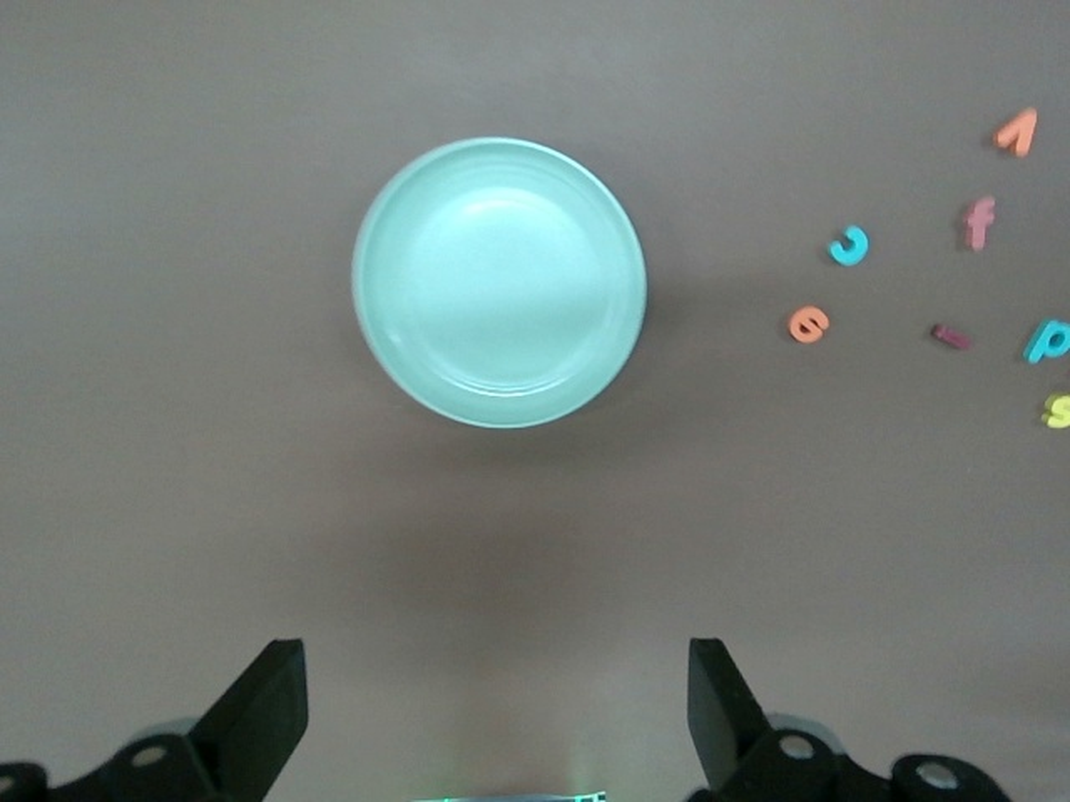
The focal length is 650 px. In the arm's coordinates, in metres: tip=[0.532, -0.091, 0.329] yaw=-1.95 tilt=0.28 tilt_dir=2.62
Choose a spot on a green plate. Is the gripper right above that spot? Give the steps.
Green plate: at (499, 276)
Spot straight below the gripper: (542, 333)
Error right in the image ≈ -0.030 m
Error up in the image ≈ 0.041 m
Image right, in the arm's axes = (cos(yaw), sin(yaw)) = (cos(-1.95), sin(-1.95)) = (-0.370, -0.929)
Image up, in the arm's axes = (-sin(yaw), cos(yaw)) = (0.929, -0.370)
Move = error right × image right + error up × image up = -0.030 × (-0.370, -0.929) + 0.041 × (0.929, -0.370) = (0.049, 0.013) m
Target = tip + move = (0.532, -0.091) + (0.049, 0.013) = (0.581, -0.078) m
Length of the move = √(0.049² + 0.013²) = 0.051 m
Lined up (within 0.02 m)? 0.051 ≥ 0.02, so no
